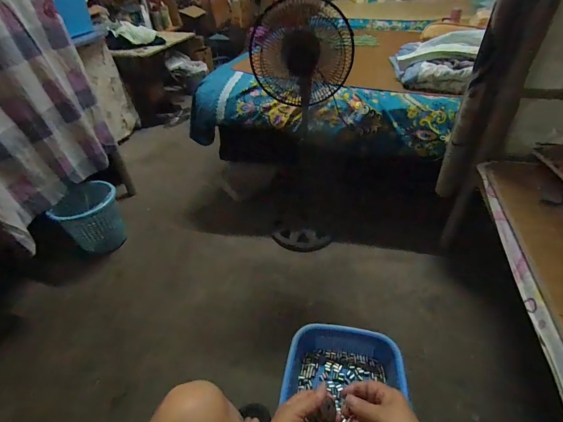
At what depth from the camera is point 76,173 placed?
1.136 meters

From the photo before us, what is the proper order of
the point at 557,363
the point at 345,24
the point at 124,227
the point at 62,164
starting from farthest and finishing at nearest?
the point at 124,227 → the point at 62,164 → the point at 345,24 → the point at 557,363

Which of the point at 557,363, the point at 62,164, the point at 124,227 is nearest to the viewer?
the point at 557,363

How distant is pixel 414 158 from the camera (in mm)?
1086

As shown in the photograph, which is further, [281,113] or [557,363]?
[281,113]

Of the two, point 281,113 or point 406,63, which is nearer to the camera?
point 281,113

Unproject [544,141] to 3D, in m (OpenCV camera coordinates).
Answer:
(0.852, -0.225, 0.919)

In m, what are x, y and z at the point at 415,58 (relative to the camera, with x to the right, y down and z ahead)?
(0.573, -0.652, 1.222)

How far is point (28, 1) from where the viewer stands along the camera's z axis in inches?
36.10

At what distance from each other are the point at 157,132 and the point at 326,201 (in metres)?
1.448

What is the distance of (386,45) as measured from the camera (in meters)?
1.723

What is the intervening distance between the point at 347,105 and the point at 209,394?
0.965 m

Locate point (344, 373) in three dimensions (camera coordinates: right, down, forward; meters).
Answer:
(0.126, 0.321, 0.587)

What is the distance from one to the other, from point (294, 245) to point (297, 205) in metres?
0.166

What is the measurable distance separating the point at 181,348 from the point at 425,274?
0.895 m

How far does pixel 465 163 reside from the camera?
987 mm

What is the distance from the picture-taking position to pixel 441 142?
1023 mm

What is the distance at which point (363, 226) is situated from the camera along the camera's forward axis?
1211mm

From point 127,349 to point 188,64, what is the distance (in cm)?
227.7

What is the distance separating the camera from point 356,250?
47.20 inches

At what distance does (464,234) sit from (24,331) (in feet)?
5.143

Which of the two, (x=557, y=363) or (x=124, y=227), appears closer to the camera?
(x=557, y=363)

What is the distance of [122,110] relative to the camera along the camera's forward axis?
1.927 meters
